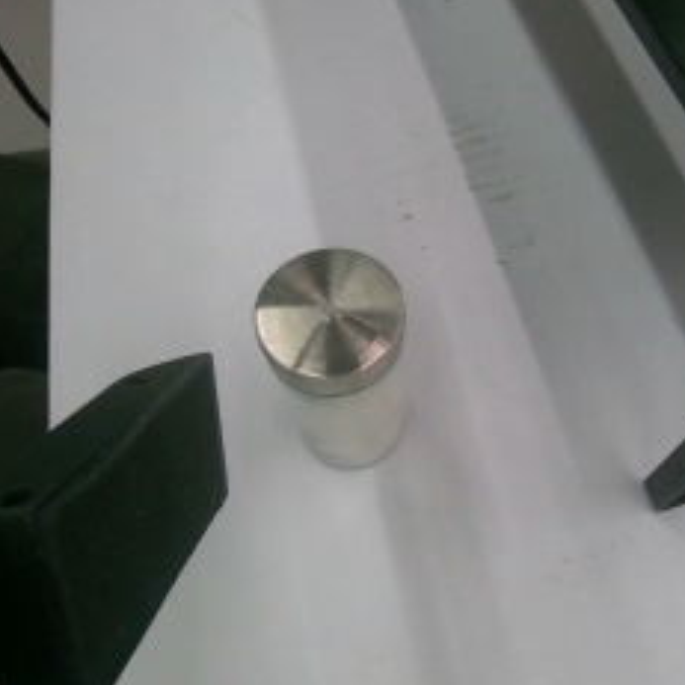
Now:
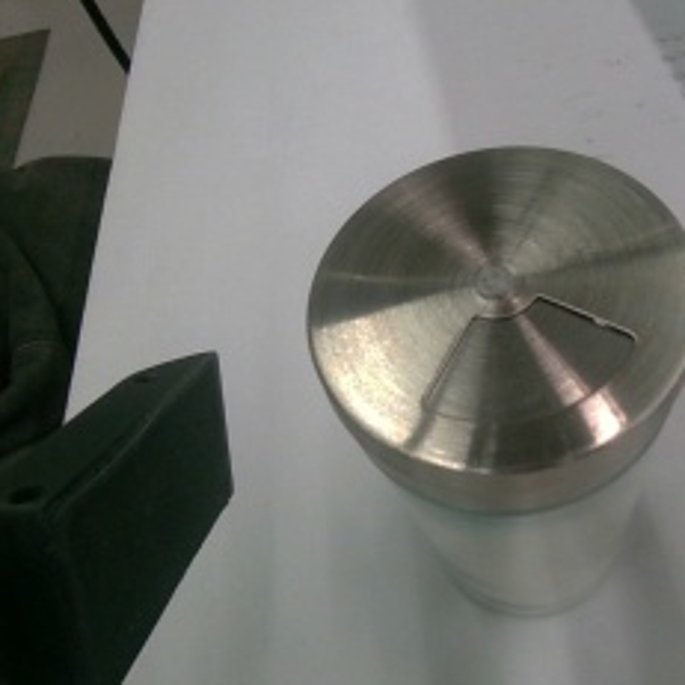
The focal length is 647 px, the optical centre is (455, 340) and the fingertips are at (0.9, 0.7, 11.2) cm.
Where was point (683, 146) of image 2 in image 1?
[455, 197]
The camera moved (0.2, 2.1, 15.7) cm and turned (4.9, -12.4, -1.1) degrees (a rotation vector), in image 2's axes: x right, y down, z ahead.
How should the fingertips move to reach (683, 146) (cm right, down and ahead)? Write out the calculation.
In image 1: (455, 197)
Lens distortion: small
Corrected for the turn = (455, 197) rotated by (-4.9, 12.4, 1.1) degrees = (599, 253)
Shift in y = 253 - 146 = 107 px
Pixels from centre = 253 - 340 = -87 px
Depth = (focal length * move down - pixels from centre * move ahead) / shift = (647 * 2.1 - (-87) * 15.7) / 107 = (1358.7 - (-1365.9)) / 107 = 2724.6 / 107 = 25.5 cm
Right of the camera = (x - centre x) * depth / focal length = (683 - 455) * 25.5 / 647 = 9.0 cm
Down from the camera = (y - centre y) * depth / focal length = (146 - 340) * 25.5 / 647 = -7.6 cm
Offset = (right, down, depth) - fingertips = (9.0, -7.6, 25.5) - (0.9, 0.7, 11.2) = (8.1, -8.3, 14.3) cm
Between the fingers? no
